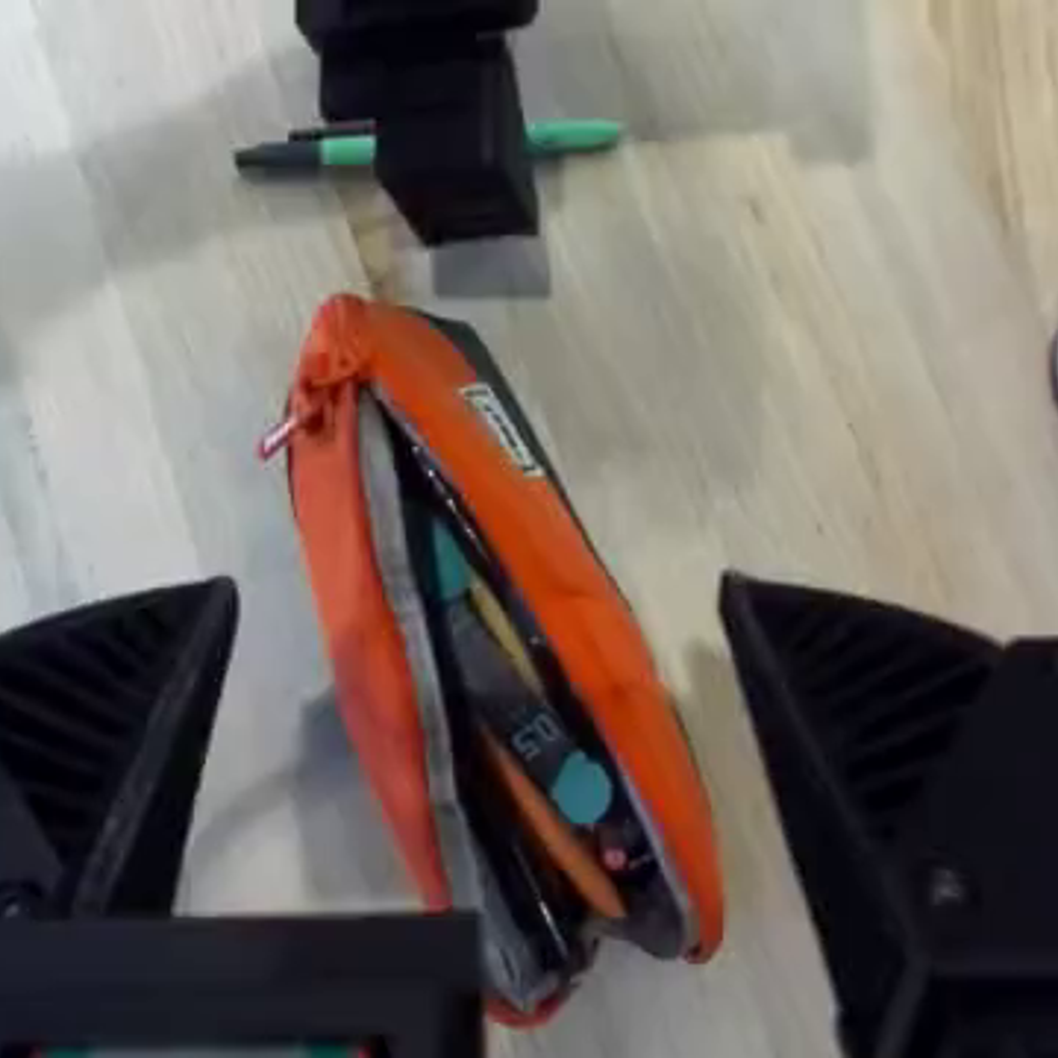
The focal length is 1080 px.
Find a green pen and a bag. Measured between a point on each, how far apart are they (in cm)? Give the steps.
Green pen: pixel (553, 136), depth ≈ 40.0 cm
Bag: pixel (506, 715), depth ≈ 34.5 cm
Difference across the image ≈ 20.6 cm
Depth difference = 40.0 - 34.5 = 5.5 cm
Distance = sqrt(difference across the image^2 + depth difference^2) = sqrt(20.6^2 + 5.5^2) = 21.3 cm
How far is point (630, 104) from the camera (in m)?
0.409
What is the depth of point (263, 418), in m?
0.401
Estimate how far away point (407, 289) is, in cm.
40.4
